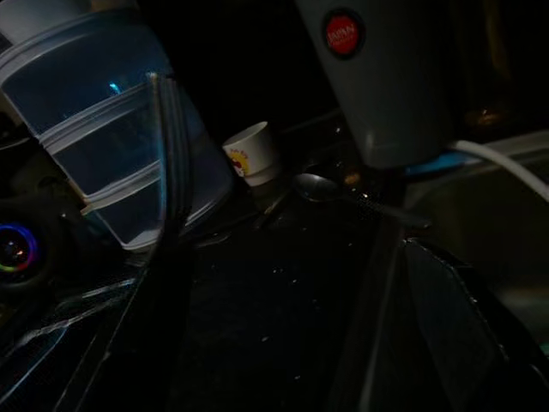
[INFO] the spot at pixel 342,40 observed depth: 33.6 cm
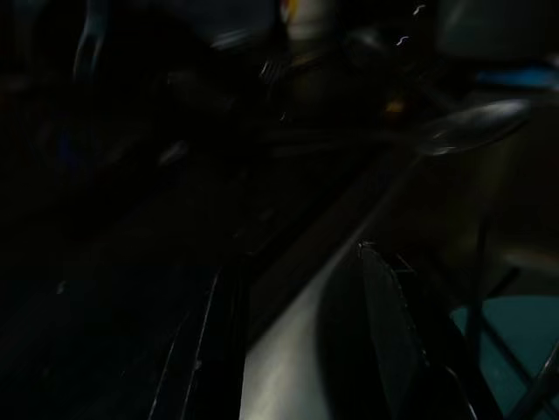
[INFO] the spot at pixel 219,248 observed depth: 17.4 cm
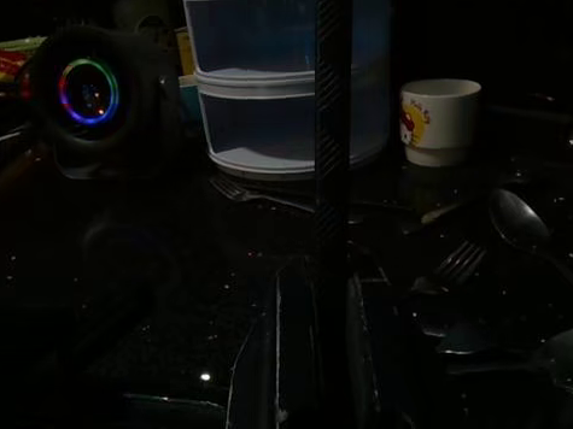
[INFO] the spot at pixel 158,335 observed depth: 32.9 cm
